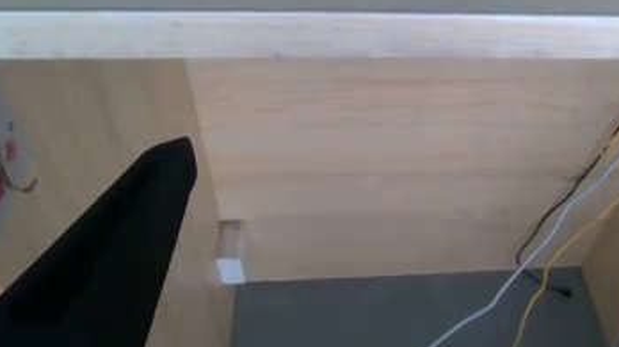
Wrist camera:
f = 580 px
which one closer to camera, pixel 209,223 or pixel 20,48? pixel 20,48
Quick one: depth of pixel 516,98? around 34.4in
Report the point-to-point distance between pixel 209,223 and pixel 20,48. around 31.4in
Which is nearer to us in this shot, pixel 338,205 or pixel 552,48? pixel 552,48
